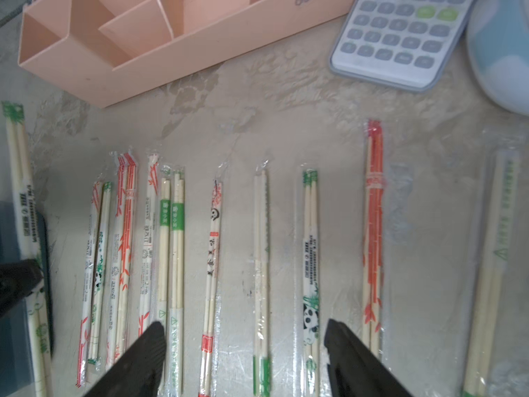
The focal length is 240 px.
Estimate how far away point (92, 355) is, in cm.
27.4
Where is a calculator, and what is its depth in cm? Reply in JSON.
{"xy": [398, 37], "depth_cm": 18.1}
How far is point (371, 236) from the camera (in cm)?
18.1
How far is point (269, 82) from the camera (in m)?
0.238
